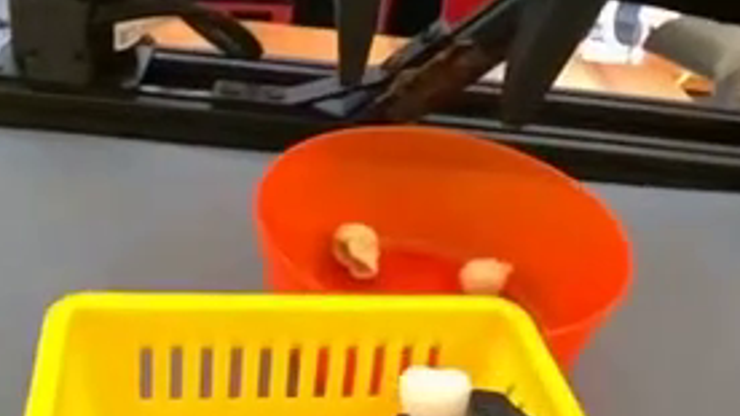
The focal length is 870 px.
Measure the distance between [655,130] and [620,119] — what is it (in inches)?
0.76

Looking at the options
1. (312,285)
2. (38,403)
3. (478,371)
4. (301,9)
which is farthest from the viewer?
(301,9)

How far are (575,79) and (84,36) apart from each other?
28.5 cm

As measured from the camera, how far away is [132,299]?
196mm

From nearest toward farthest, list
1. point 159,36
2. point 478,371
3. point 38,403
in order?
1. point 38,403
2. point 478,371
3. point 159,36

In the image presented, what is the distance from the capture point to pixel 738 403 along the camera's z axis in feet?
0.93

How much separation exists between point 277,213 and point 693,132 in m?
0.27

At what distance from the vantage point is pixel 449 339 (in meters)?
0.21

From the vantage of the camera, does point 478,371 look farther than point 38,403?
Yes

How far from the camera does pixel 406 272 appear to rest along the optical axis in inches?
12.39

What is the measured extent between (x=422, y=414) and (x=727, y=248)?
0.30 meters

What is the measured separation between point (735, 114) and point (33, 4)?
351 mm

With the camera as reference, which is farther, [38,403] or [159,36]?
[159,36]

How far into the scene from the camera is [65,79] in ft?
1.23

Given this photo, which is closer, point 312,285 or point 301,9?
point 312,285

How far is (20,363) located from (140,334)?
7.5 cm

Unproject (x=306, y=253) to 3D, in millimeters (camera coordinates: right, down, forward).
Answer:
(-22, 16, 300)

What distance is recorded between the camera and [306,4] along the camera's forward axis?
73.3 centimetres

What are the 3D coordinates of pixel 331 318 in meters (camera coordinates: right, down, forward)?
(-0.009, 0.026, 0.205)

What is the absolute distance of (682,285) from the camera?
0.34 metres

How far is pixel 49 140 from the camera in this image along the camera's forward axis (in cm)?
36.7

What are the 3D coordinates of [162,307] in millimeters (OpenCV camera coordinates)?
(-48, 23, 195)

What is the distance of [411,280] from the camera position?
0.31 metres
